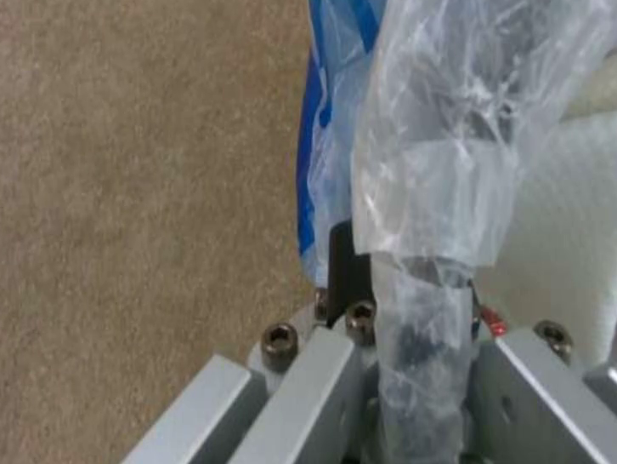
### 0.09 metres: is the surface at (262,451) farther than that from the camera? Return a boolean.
false

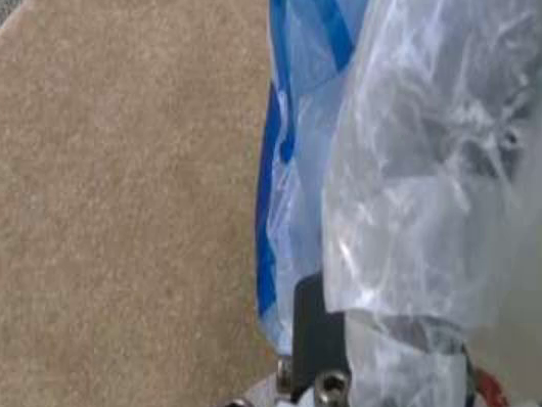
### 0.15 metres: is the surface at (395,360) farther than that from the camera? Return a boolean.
false

